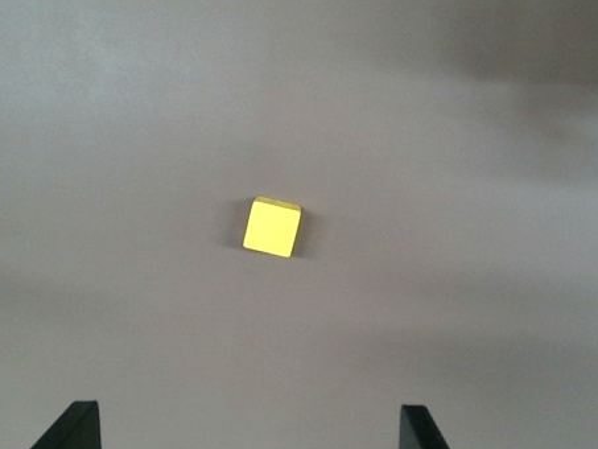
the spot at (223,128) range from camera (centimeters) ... 55.1
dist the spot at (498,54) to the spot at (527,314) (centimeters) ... 28.8
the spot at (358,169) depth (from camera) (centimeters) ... 55.7
